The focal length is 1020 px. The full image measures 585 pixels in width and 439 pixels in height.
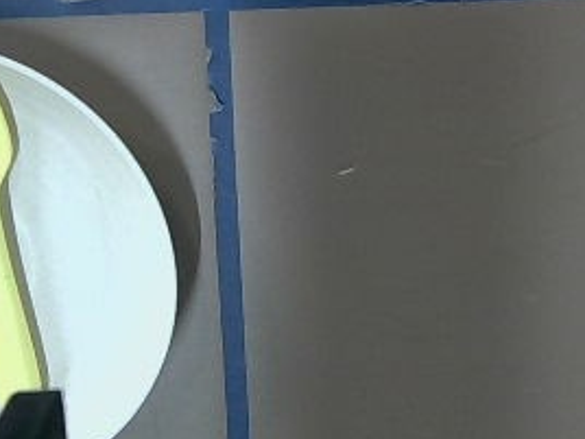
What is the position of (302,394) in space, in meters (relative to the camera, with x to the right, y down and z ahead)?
(0.004, 0.077, 0.459)

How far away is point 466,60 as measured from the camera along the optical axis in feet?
1.33

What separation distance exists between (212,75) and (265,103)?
2.4 centimetres

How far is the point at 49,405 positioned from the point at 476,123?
30.4cm

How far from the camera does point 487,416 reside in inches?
18.13

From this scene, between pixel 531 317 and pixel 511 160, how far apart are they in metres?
0.07

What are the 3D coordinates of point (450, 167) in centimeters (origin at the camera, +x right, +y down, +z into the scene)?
(6.5, -2.2, 42.2)

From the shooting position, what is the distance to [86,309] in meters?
0.45

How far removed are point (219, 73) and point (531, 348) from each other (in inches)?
7.12

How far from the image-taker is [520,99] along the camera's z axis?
1.352 feet

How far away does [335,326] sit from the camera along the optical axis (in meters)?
0.45

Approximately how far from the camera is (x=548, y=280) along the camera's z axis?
438 millimetres

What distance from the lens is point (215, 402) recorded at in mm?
462

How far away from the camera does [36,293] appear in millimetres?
446

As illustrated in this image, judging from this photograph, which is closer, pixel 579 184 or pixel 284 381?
pixel 579 184

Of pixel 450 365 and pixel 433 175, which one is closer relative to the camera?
pixel 433 175

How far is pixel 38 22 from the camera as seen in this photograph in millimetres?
405

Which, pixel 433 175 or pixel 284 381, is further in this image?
pixel 284 381

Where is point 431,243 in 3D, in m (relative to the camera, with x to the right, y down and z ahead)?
(0.059, 0.010, 0.434)

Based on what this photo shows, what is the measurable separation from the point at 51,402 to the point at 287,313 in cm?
30.8

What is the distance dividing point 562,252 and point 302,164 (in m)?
0.12
